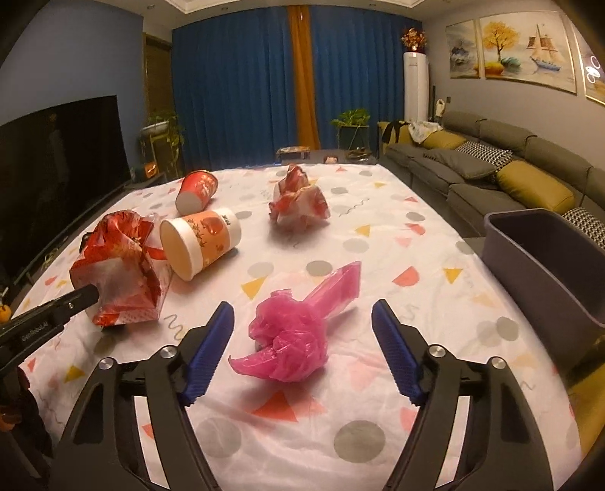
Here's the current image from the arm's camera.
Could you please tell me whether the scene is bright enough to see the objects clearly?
Yes, the room is well lit and the objects can be seen clearly.
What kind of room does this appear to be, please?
A living room
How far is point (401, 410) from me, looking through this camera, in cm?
11.6 centimetres
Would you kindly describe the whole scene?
A crumpled pink plastic bag, two paper cups and some crumpled red wrappers lie on a table with a patterned white cloth, and a grey bin stands at the right. Behind the table are a grey sofa with yellow cushions, a dark TV and blue curtains with an orange strip. Dark gripper jaws with blue pads reach in from the bottom of the view, and part of another gripper or arm shows at the left.
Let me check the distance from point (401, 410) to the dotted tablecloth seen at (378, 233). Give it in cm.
22.4 centimetres
